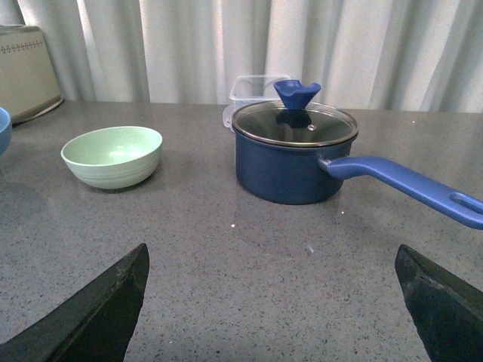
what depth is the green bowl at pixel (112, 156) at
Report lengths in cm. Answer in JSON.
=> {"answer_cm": 47}
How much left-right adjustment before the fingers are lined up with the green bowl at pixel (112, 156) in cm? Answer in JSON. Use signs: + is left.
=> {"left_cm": 21}
